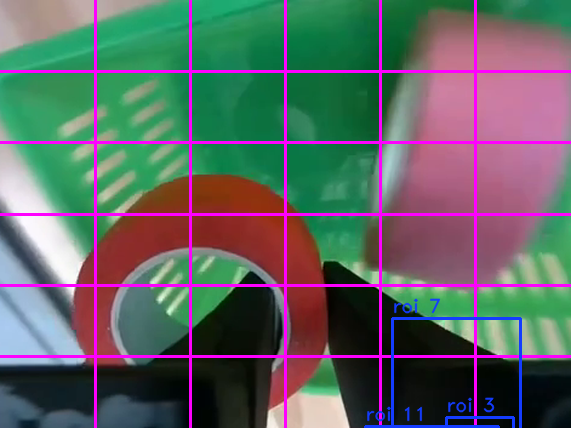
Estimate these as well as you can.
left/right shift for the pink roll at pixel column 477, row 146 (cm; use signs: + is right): 3
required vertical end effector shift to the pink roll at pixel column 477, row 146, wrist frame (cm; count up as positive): 4
